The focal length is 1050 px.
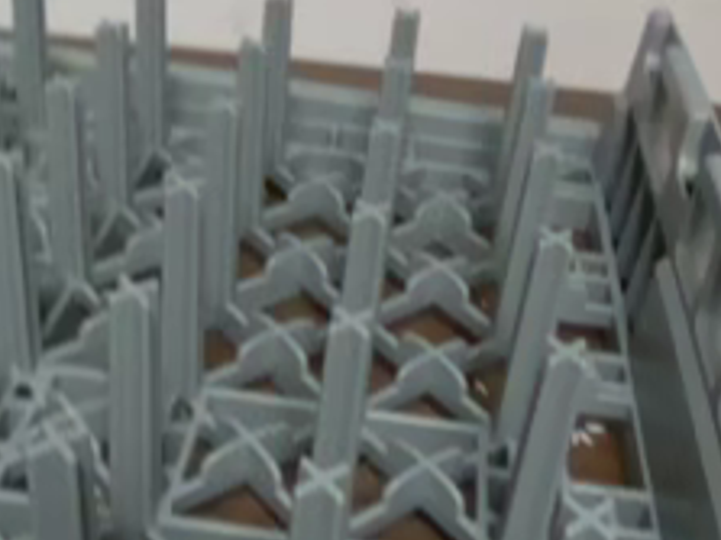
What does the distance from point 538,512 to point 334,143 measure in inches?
10.31

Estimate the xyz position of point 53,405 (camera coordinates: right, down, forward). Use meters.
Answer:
(-0.096, 0.042, 0.333)

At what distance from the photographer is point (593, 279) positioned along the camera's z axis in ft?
1.36

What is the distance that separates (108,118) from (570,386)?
0.24 meters

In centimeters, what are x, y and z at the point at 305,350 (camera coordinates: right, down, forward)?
(-1.9, 2.8, 37.1)

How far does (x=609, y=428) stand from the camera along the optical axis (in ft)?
1.19

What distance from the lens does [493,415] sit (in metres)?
0.35

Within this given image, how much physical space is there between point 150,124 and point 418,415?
18.8 cm

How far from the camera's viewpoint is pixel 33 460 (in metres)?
0.21

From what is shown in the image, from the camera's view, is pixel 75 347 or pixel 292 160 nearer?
pixel 75 347

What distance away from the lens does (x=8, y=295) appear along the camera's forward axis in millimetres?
332

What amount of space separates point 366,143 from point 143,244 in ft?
0.44

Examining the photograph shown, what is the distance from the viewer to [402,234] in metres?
0.43

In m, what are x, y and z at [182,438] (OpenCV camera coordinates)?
(-0.054, 0.051, 0.325)

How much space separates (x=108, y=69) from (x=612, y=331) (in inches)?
8.63

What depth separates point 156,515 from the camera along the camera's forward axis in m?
0.30

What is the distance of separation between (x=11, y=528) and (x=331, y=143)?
0.837 ft

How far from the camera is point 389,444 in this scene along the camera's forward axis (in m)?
0.33

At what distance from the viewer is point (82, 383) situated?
343mm
